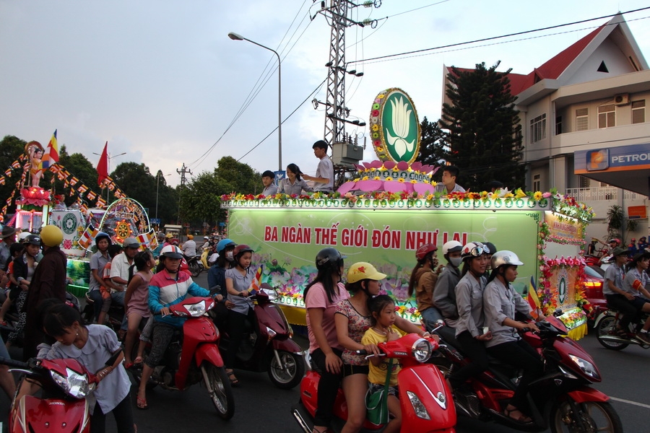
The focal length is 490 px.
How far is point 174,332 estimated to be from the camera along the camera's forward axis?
16.4ft

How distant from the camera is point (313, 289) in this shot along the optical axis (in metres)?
3.54

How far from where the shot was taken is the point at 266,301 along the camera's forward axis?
5.72 meters

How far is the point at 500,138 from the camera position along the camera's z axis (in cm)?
2725

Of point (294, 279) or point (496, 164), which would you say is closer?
point (294, 279)

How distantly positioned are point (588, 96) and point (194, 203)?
95.6 feet

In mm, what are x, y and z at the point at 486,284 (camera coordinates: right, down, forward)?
(1498, 633, 4535)

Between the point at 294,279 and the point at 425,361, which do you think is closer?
the point at 425,361

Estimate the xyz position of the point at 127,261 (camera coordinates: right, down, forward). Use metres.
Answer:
(-2.79, 0.64, 6.90)

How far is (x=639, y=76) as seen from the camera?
23078 millimetres

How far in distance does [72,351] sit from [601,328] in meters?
7.86

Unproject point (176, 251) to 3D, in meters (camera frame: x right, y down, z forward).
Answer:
(-1.55, 0.37, 5.12)

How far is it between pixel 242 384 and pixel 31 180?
2012cm

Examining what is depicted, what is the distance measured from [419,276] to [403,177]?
3644 mm

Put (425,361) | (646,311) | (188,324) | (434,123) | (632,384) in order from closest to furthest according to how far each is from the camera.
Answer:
(425,361), (188,324), (632,384), (646,311), (434,123)

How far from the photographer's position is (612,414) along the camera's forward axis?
3.60 metres

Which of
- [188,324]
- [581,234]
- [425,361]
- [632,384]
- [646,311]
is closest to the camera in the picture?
[425,361]

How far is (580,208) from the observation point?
812 centimetres

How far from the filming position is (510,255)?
4.36 m

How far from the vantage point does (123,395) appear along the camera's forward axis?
10.6 feet

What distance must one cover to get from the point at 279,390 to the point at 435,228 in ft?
11.4

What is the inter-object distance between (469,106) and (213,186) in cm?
2268

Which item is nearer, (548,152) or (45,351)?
(45,351)
